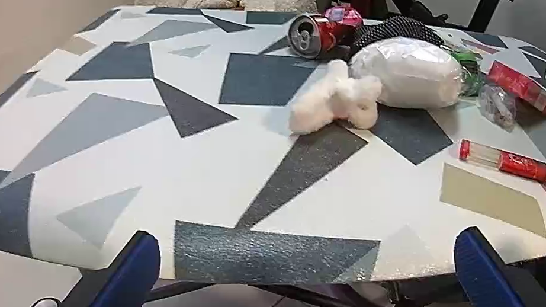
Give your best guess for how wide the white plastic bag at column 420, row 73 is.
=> About 2.5 in.
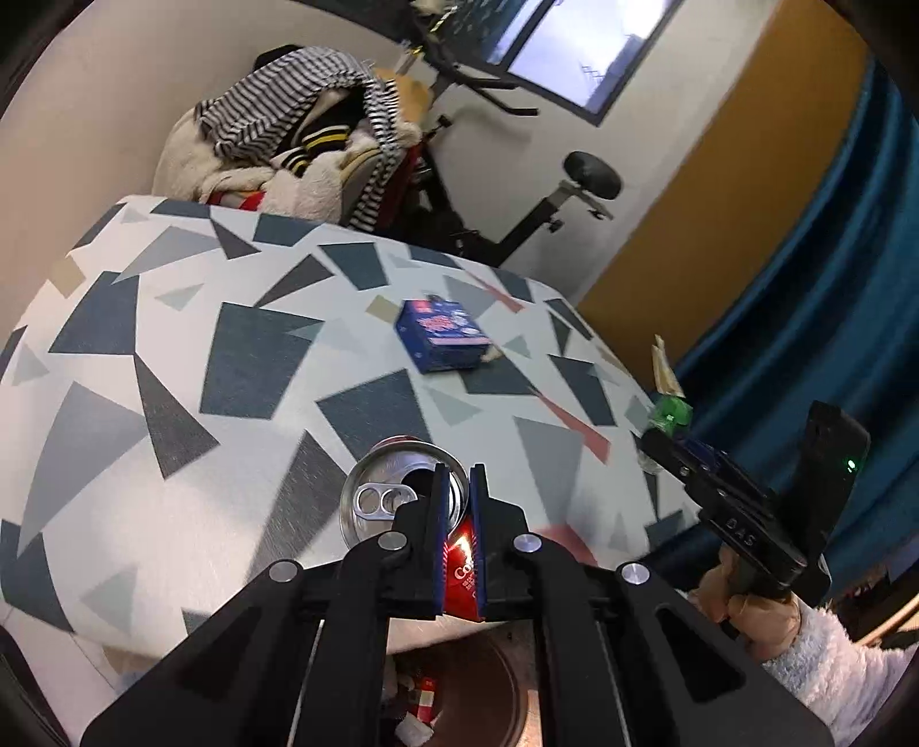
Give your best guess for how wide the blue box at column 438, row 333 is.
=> About 3.6 in.
